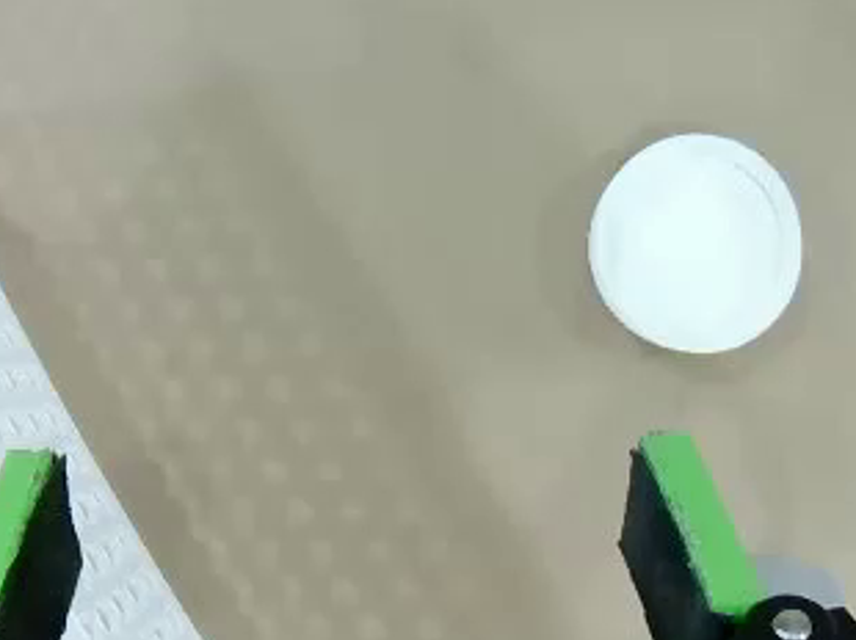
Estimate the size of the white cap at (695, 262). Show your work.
Actual size ≈ 5.6 cm
Endpoints: (695, 133), (695, 354)
Size in pixels = 354 - 133 = 221 px
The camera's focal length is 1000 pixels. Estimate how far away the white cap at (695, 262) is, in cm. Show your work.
Depth = focal length × actual size / size in pixels = 1000 × 5.6 / 221 = 25.3 cm
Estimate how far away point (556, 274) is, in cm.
25.3
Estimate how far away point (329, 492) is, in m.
0.25
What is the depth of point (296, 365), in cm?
25.7
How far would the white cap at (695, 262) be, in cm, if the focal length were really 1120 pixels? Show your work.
Depth = focal length × actual size / size in pixels = 1120 × 5.6 / 221 = 28.4 cm
